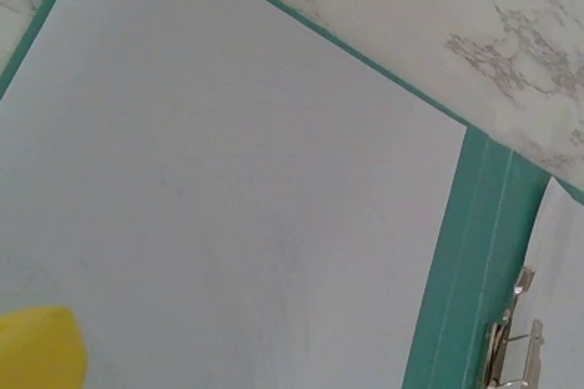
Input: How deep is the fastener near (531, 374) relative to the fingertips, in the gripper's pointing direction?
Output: around 15.4 cm
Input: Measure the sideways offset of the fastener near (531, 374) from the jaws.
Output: right by 8.8 cm
